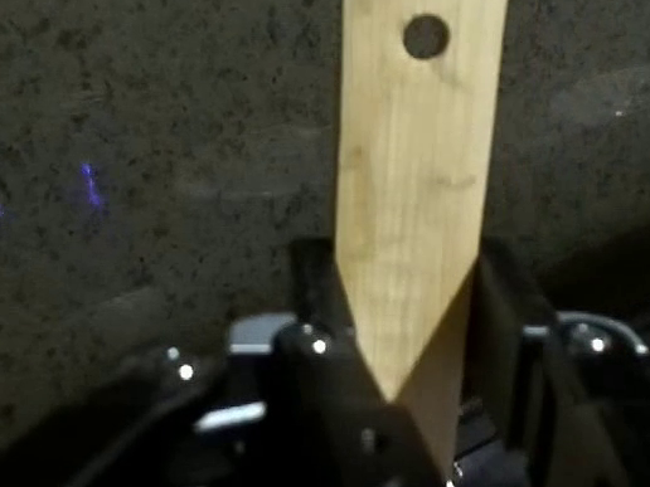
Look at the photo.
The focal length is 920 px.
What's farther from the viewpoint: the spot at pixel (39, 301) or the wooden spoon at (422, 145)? The spot at pixel (39, 301).
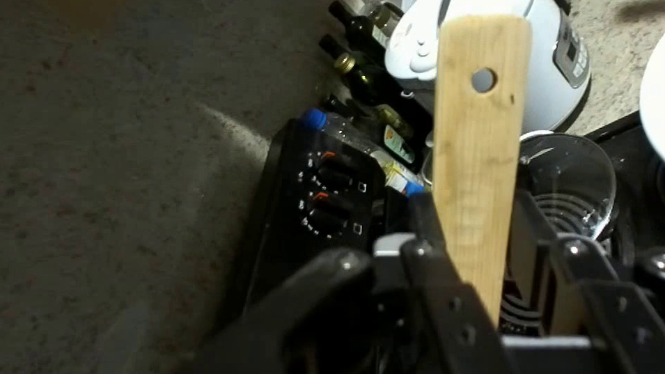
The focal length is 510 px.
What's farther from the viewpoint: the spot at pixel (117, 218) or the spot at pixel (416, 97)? The spot at pixel (416, 97).
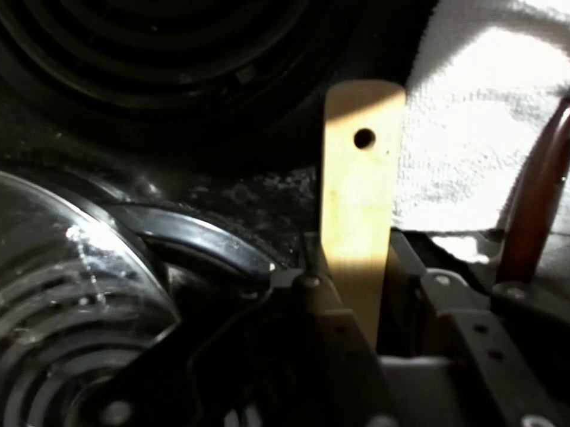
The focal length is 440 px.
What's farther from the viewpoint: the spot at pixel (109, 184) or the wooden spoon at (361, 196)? The spot at pixel (109, 184).
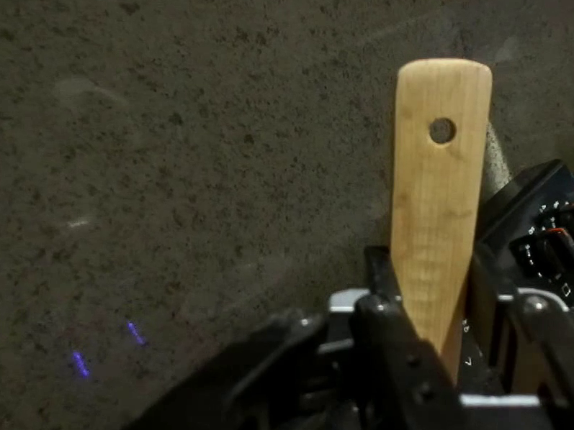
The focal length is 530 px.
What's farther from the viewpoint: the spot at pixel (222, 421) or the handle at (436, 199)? The handle at (436, 199).
